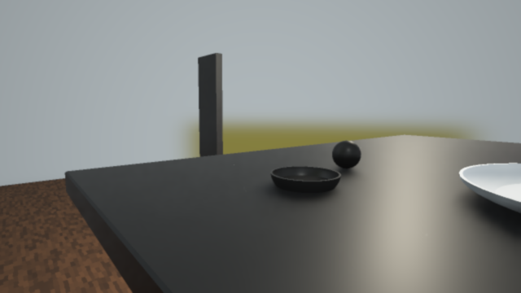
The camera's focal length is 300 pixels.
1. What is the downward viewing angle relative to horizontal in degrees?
7 degrees
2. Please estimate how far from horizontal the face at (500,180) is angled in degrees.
18 degrees
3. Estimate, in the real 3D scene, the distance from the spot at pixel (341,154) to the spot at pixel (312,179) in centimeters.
8.5 cm
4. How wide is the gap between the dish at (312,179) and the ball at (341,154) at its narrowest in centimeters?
6.0 cm
